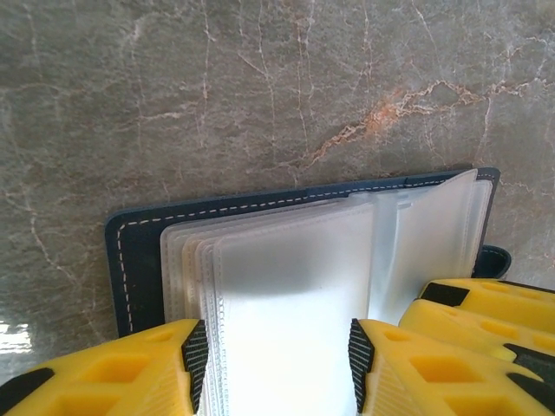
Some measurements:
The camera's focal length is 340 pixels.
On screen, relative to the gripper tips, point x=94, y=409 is lower.
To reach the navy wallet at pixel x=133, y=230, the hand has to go left.
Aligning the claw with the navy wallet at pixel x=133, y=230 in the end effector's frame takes 3.7 cm to the left and 2.9 cm up.
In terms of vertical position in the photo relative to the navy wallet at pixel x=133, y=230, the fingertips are further down.
